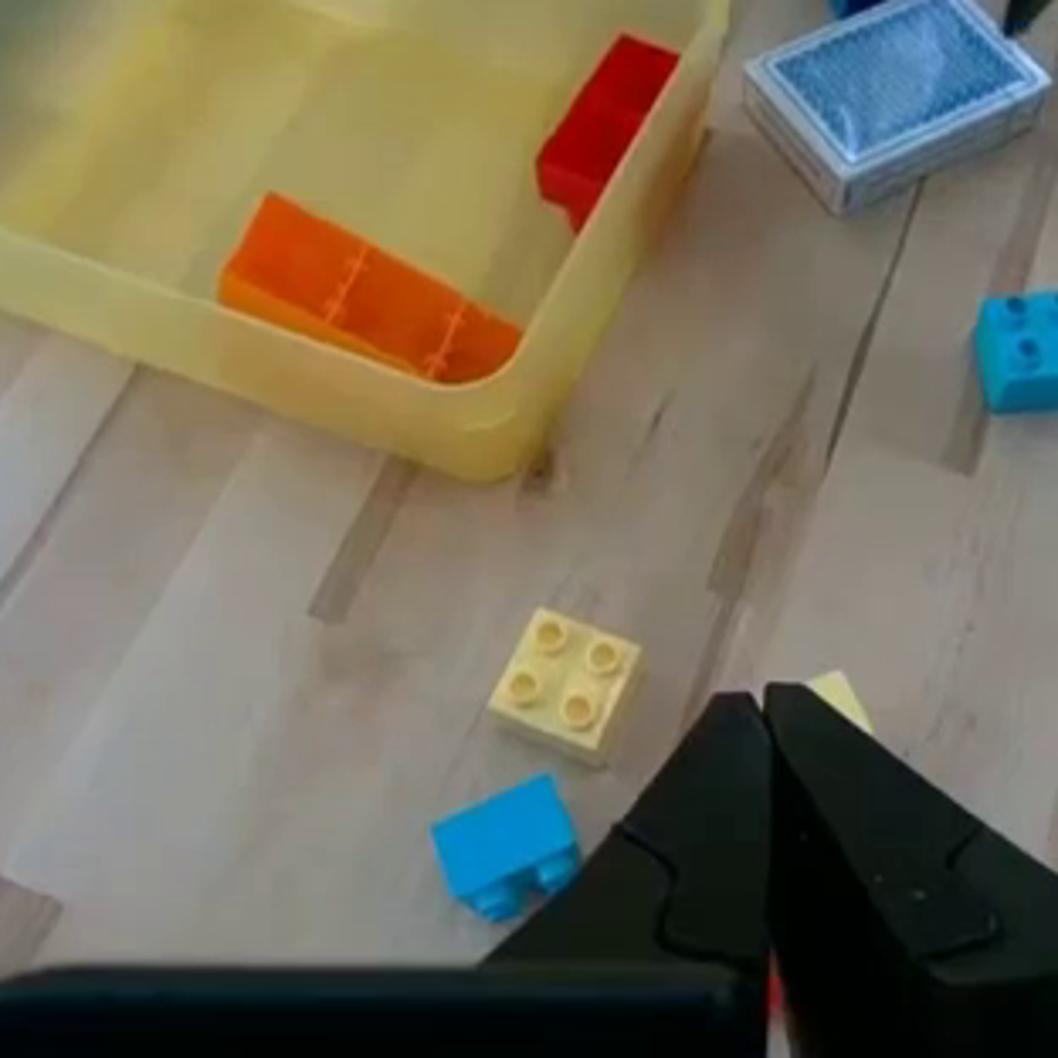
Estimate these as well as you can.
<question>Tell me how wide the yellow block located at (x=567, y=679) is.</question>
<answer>About 32 mm</answer>
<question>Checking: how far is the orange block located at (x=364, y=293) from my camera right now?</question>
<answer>About 317 mm</answer>
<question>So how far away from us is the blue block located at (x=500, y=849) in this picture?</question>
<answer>About 264 mm</answer>
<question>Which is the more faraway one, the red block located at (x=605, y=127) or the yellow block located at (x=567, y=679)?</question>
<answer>The red block</answer>
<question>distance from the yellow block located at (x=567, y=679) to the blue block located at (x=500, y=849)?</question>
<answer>About 50 mm</answer>
